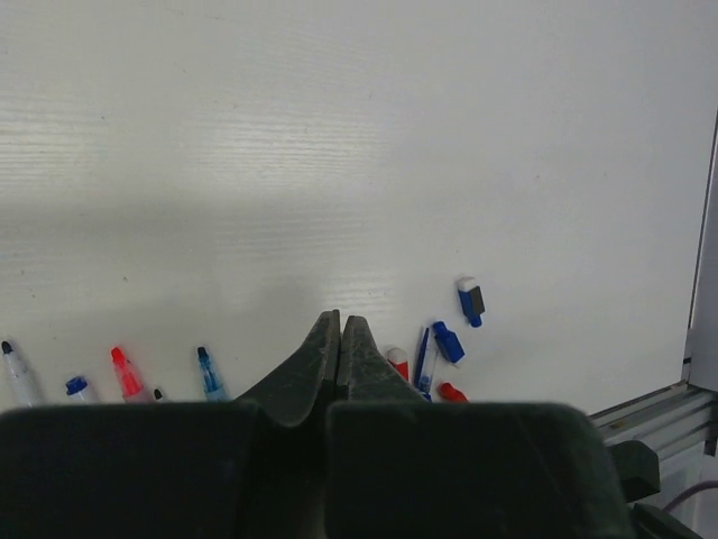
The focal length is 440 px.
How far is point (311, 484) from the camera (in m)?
0.061
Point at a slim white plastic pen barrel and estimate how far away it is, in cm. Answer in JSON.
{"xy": [20, 378], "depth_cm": 20.8}
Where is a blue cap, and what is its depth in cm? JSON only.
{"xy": [75, 384], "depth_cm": 21.7}
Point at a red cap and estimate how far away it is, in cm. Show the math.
Location: (128, 376)
Opposite edges: (118, 347), (134, 394)
Size in pixels = √((134 − 118)² + (394 − 347)²) = 50 px
True size ≈ 2.6 cm
Distance from the camera = focal length × true size / size in pixels = 440 × 2.6 / 50 = 22.9 cm
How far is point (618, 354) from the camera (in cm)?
46.5
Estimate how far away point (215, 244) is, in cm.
24.5
